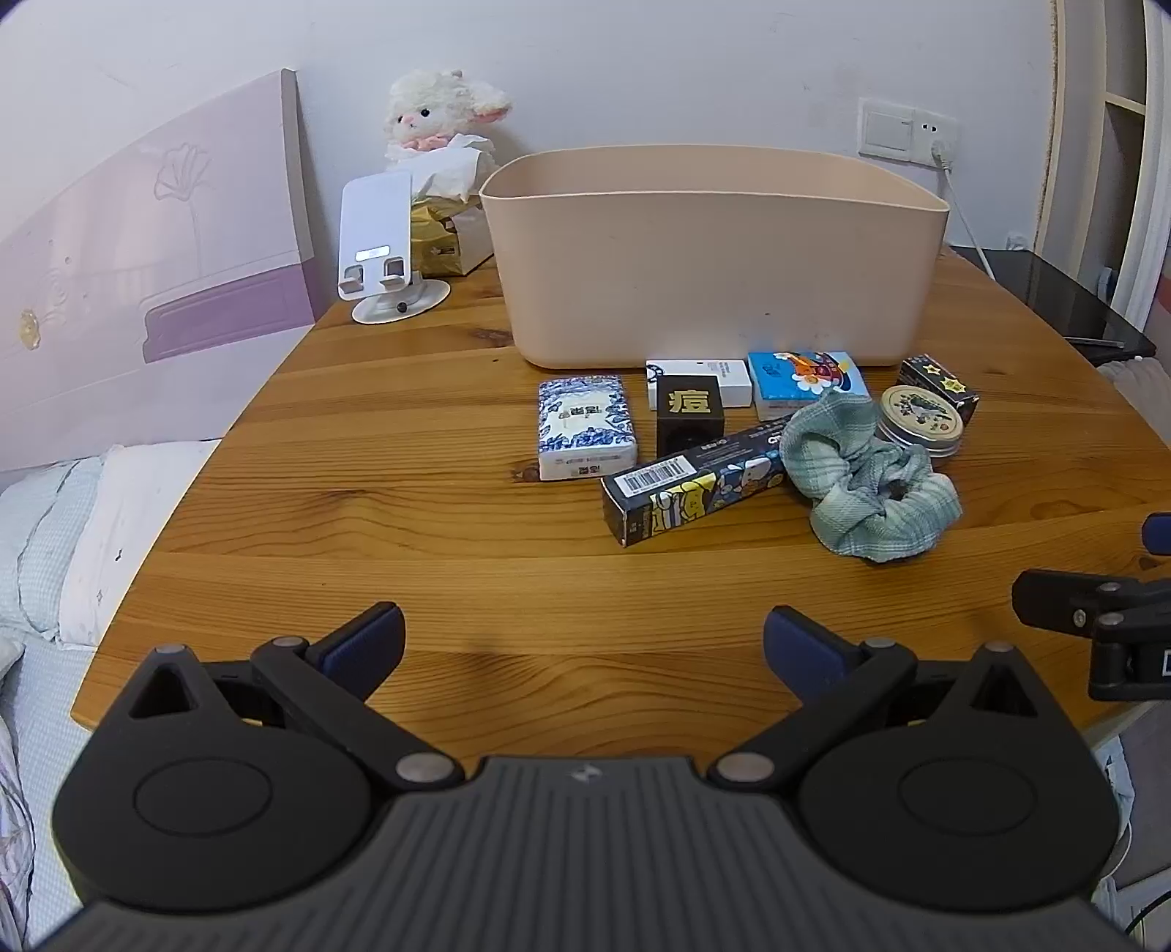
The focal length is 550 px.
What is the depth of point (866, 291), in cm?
27.8
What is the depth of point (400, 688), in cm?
19.0
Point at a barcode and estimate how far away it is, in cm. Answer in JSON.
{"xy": [655, 476], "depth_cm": 23.4}
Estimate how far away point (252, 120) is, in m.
0.526
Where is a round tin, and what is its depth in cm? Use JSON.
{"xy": [921, 422], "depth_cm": 25.3}
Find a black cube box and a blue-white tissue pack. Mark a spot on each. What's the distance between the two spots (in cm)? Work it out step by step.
Black cube box: at (690, 414), depth ≈ 25.2 cm
Blue-white tissue pack: at (586, 427), depth ≈ 26.6 cm
Difference across the image ≈ 4.9 cm
Depth difference = 26.6 − 25.2 = 1.4 cm
Distance = √(difference across the image² + depth difference²) = √(4.9² + 1.4²) = 5.1 cm
